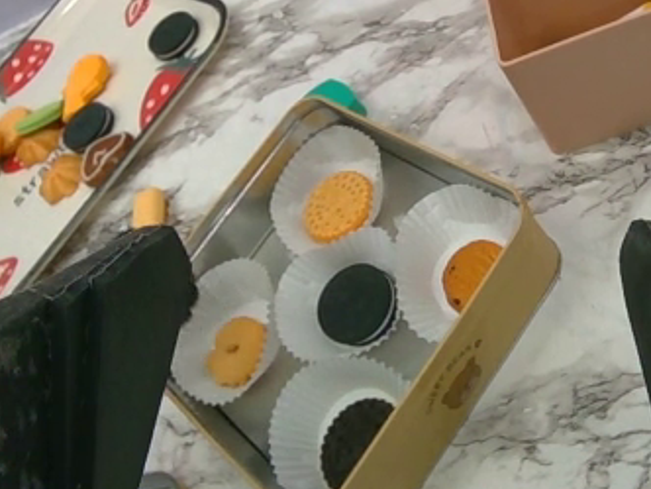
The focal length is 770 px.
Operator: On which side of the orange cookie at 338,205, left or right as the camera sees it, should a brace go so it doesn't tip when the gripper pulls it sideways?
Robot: right
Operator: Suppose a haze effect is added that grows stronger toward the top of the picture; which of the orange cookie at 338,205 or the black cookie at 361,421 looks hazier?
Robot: the orange cookie
